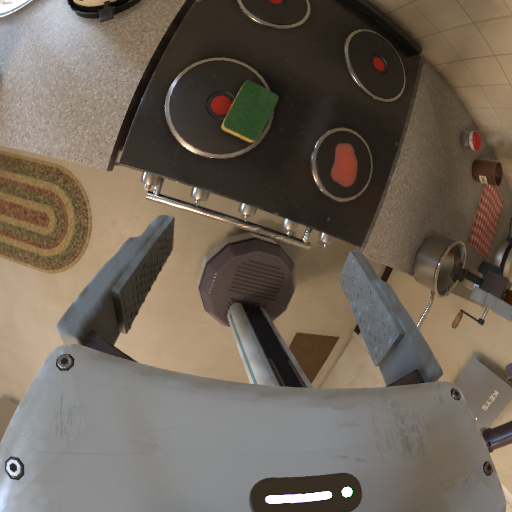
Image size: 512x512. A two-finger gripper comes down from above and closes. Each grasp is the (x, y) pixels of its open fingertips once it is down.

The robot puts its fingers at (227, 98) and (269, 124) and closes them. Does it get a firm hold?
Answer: Yes

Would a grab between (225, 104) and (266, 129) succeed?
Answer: Yes

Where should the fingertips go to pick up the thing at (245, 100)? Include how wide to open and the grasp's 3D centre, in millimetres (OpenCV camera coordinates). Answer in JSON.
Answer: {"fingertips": [[226, 102], [269, 123]], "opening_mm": 86, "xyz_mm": [-13, -247, 386]}

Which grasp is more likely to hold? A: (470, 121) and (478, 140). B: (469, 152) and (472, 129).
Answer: B

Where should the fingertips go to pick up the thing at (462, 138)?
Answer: [[469, 127], [471, 152]]

